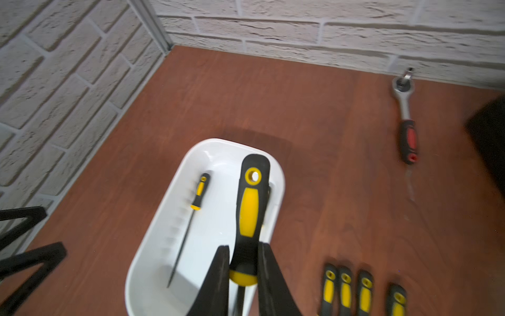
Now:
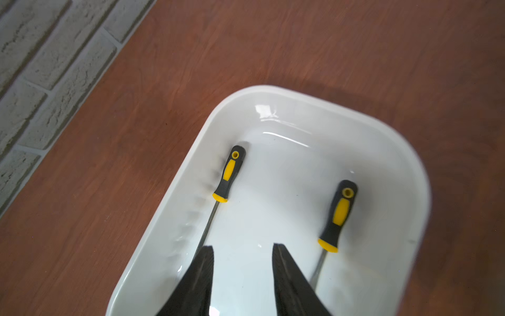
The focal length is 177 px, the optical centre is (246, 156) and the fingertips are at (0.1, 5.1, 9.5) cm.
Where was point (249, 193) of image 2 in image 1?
[214, 201]
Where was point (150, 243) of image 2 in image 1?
[150, 240]
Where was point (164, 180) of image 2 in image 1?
[158, 203]
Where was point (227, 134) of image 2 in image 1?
[198, 167]
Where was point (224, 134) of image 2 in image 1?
[196, 167]
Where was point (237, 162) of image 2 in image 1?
[205, 183]
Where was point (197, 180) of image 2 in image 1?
[180, 197]
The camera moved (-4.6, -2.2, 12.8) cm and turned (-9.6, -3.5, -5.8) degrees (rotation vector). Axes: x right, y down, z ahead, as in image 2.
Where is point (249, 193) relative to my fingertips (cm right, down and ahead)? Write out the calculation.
In image 1: (214, 201)
Lens distortion: small
Without the rotation = (214, 201) rotated by (9.6, 3.5, 5.8) degrees = (223, 167)
Parallax in x = 223 - 249 = -26 px
Pixels from centre = 223 - 246 = -23 px
Depth = (focal length * move right - pixels from centre * move ahead) / parallax = (177 * (-4.6) - (-23) * 12.8) / (-26) = (-814.2 - (-294.4)) / (-26) = -519.8 / (-26) = 20.0 cm
Right of the camera: about 0.3 cm
Down from the camera: about 3.8 cm
Offset = (right, down, depth) - fingertips = (0.3, 3.8, 20.0) - (0.1, 5.1, 9.5) = (0.2, -1.3, 10.5) cm
If I closed now, would that point be between the fingertips? no
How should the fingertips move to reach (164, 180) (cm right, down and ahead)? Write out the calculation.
In image 1: (158, 203)
Lens distortion: small, but non-square pixels can throw off triangulation
Depth: about 23.3 cm
Right of the camera: about -10.8 cm
Down from the camera: about 2.9 cm
Offset = (right, down, depth) - fingertips = (-10.8, 2.9, 23.3) - (0.1, 5.1, 9.5) = (-10.9, -2.2, 13.8) cm
If I closed now, would that point be between the fingertips? no
